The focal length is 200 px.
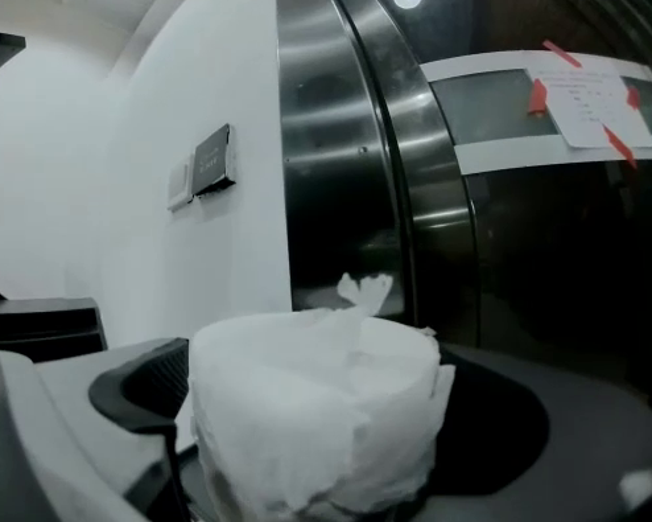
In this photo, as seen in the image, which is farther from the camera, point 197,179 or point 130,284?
point 130,284

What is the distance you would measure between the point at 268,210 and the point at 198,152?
181 mm

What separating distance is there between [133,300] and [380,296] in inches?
24.68

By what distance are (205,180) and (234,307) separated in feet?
0.589

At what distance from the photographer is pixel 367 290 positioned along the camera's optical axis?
117 millimetres

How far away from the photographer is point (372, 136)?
112 mm

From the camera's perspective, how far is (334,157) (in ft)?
0.401

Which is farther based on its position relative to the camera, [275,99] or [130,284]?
[130,284]

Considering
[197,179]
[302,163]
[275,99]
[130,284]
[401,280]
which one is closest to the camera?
[401,280]

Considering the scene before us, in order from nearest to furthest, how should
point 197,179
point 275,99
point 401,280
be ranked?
1. point 401,280
2. point 275,99
3. point 197,179

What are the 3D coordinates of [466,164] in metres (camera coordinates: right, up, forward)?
(0.227, 0.147, 0.267)

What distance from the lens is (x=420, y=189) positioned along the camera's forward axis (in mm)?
289

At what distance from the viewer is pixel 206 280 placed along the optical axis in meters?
0.254

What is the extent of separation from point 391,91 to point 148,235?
23.07 inches

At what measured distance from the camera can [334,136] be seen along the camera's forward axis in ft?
0.399

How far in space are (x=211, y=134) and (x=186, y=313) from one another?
0.299 m

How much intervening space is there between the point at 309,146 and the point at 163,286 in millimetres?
385

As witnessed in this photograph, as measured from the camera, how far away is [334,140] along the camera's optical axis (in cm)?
12.2

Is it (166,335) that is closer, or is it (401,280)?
(401,280)

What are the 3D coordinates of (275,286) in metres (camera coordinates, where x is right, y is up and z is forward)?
(-0.052, -0.027, 0.202)

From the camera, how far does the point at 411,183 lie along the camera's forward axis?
0.961 feet

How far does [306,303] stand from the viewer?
0.133 m

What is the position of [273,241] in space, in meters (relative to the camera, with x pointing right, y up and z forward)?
(-0.054, 0.021, 0.202)
